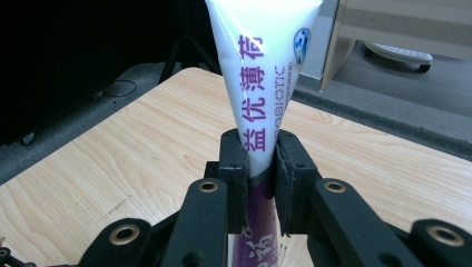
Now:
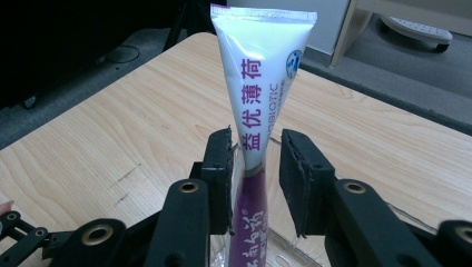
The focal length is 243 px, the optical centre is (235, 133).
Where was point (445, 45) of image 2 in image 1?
[427, 65]
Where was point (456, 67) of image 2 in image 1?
[440, 85]
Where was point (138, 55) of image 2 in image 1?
[135, 88]
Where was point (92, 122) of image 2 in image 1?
[86, 157]
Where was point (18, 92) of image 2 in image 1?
[17, 130]
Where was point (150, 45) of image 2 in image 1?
[146, 78]
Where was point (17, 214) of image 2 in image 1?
[7, 250]
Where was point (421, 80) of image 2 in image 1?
[408, 99]
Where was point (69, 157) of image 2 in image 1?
[62, 192]
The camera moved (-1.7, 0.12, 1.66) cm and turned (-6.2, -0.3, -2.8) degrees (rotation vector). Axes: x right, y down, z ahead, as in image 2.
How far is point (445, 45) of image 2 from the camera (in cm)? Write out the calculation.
Same point in image 1: (427, 65)
Lens distortion: small
Without the rotation = (427, 65) rotated by (6.2, 0.3, 2.8) degrees = (440, 45)
Disparity in x = 440 - 445 = -5 px, too small to triangulate
Depth: about 137.2 cm
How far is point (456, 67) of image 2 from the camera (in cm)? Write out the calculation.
Same point in image 1: (440, 85)
Lens distortion: small
Without the rotation = (440, 85) rotated by (6.2, 0.3, 2.8) degrees = (450, 67)
Disparity in x = 450 - 456 = -6 px, too small to triangulate
Depth: about 130.7 cm
